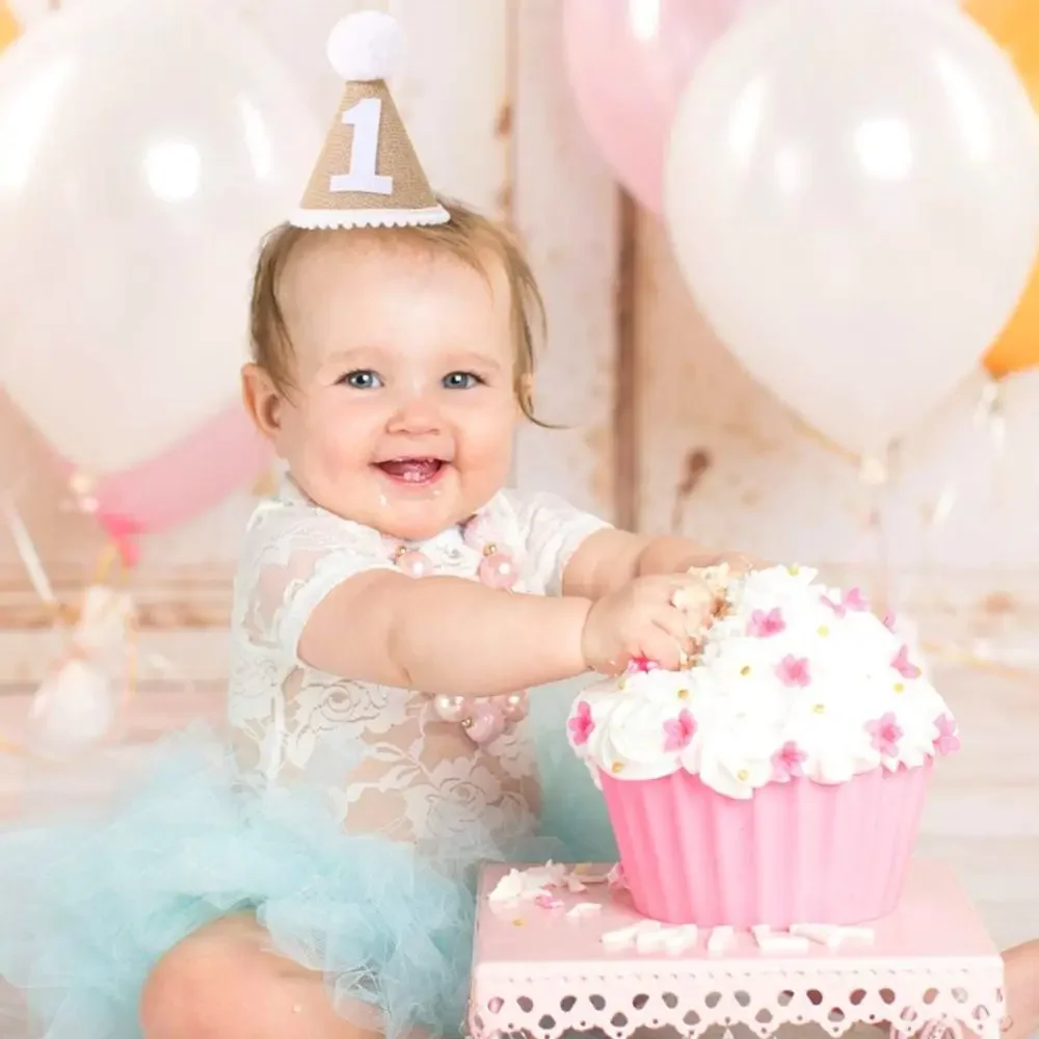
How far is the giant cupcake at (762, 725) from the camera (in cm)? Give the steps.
Opposite edges: (567, 737), (958, 737)
True span: about 16.3 cm
Apparent span = 958 - 567 = 391 px
Focal length: about 3080 px
Depth = focal length * true span / apparent span = 3080 * 16.3 / 391 = 128.4 cm
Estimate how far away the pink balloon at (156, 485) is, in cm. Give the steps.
Opposite edges: (82, 512), (241, 404)
True span: about 11.1 cm
Apparent span = sqrt((241 - 82)^2 + (512 - 404)^2) = 192 px
Depth = focal length * true span / apparent span = 3080 * 11.1 / 192 = 178.1 cm
